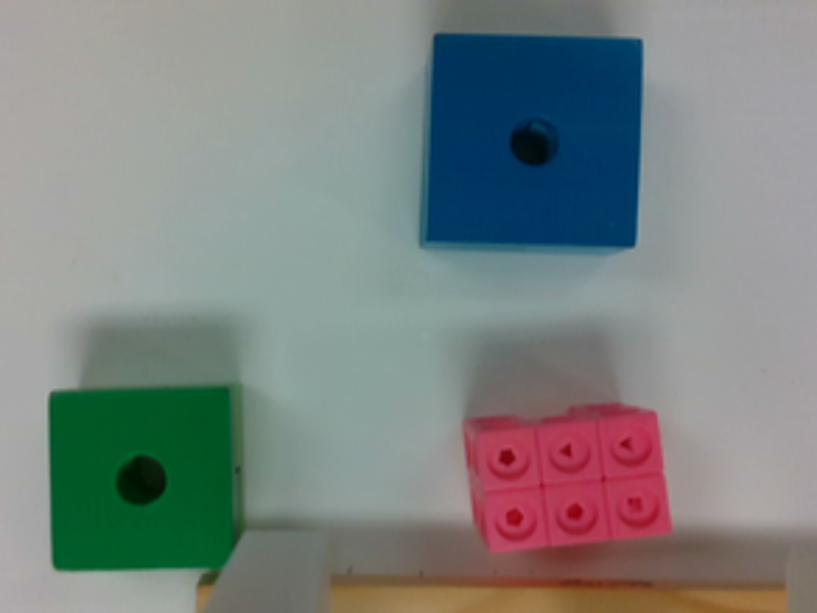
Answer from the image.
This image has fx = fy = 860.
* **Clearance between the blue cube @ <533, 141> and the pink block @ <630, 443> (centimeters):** 5
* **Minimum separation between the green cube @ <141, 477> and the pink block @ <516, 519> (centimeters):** 8
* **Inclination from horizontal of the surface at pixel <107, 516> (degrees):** 2
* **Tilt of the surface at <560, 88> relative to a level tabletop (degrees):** 1
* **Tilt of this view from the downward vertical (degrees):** 3
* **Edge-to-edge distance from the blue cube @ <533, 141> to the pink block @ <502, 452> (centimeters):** 6
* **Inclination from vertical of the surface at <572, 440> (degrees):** 81
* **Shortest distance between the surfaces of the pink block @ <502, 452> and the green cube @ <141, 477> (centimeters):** 8
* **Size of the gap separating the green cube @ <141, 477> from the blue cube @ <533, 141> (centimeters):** 8
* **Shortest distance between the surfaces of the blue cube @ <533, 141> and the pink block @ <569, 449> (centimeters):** 6
